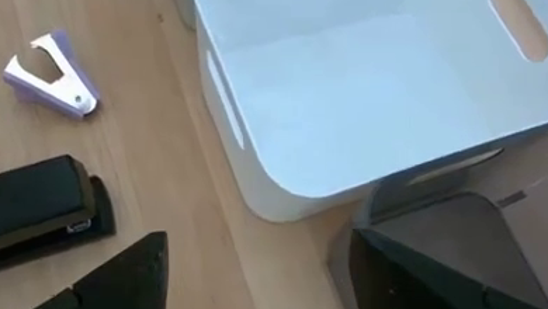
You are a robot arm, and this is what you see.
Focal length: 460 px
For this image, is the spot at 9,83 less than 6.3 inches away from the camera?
no
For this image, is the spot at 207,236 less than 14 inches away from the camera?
yes
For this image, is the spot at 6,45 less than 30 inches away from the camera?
yes
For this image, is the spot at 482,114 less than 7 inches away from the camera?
no
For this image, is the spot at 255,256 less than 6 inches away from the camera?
no
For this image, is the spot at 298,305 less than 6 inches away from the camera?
no
